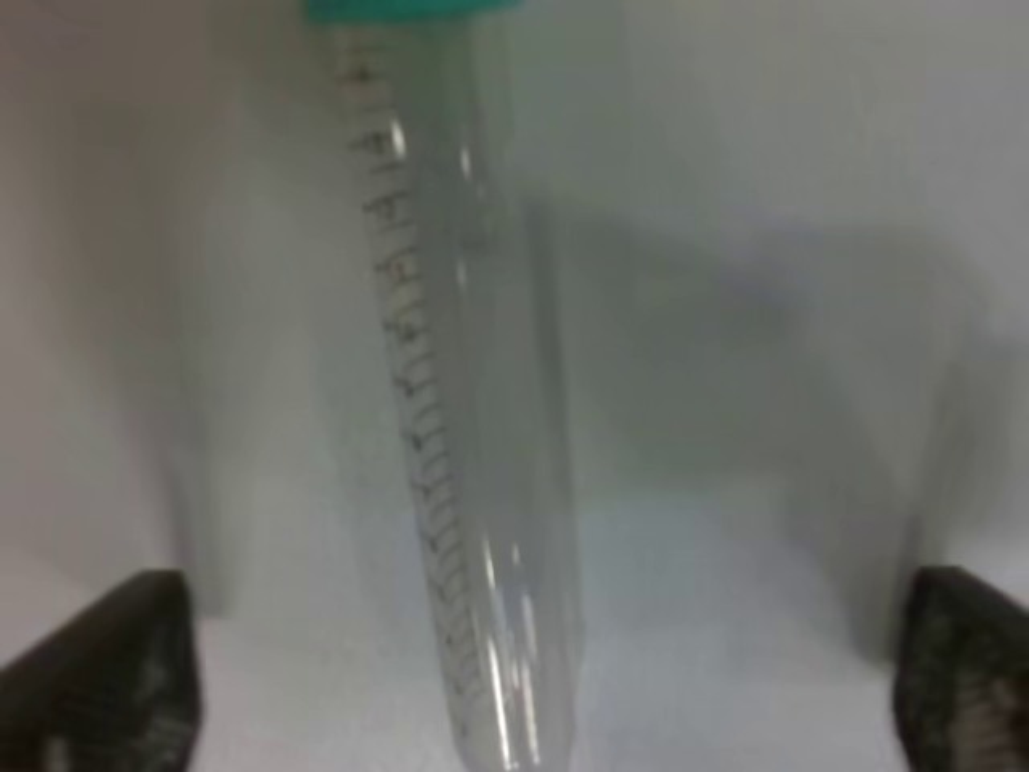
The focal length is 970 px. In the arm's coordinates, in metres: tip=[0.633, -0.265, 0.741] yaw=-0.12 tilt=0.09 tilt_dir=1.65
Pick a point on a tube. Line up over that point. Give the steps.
Tube: at (468, 452)
Where the gripper would land: (547, 614)
Error right in the picture ≈ -0.010 m
Error up in the picture ≈ 0.022 m
Picture right, in the arm's axes = (cos(yaw), sin(yaw)) = (cos(-0.12), sin(-0.12)) = (0.993, -0.120)
Picture up, in the arm's axes = (-sin(yaw), cos(yaw)) = (0.120, 0.993)
Move = error right × picture right + error up × picture up = -0.010 × (0.993, -0.120) + 0.022 × (0.120, 0.993) = (-0.007, 0.023) m
Goal = tip + move = (0.633, -0.265) + (-0.007, 0.023) = (0.626, -0.242) m
Distance to move = √((-0.007)² + 0.023²) = 0.024 m
Lined up already (within 0.02 m)? 0.024 ≥ 0.02, so no
